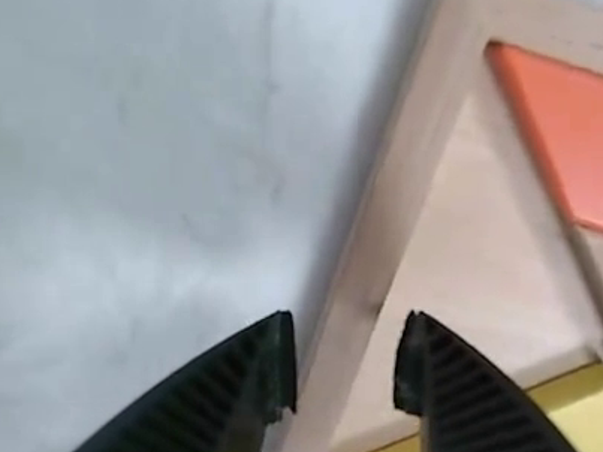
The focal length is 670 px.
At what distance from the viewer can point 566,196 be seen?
115mm

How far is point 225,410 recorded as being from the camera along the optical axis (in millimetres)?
100

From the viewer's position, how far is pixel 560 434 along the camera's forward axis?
0.090 m

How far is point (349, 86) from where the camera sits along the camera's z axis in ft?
0.400

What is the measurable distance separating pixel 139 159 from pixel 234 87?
2.3 centimetres

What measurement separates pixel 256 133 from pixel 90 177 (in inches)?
1.32

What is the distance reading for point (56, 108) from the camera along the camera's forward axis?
0.417 ft

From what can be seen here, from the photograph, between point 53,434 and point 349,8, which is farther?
point 53,434

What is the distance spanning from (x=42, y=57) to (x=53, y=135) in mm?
14

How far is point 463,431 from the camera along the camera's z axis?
0.092 meters

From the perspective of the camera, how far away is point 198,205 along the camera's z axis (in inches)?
5.19

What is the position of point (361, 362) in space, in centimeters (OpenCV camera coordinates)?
(1.2, 2.7, 13.4)

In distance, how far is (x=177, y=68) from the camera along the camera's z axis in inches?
4.85

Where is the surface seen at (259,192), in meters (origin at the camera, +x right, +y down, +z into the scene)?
(-0.008, -0.006, 0.130)

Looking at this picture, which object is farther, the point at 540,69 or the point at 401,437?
the point at 401,437

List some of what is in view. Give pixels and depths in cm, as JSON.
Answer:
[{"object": "square wooden tray", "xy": [407, 175], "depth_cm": 12.0}]

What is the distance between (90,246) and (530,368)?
9.3 centimetres
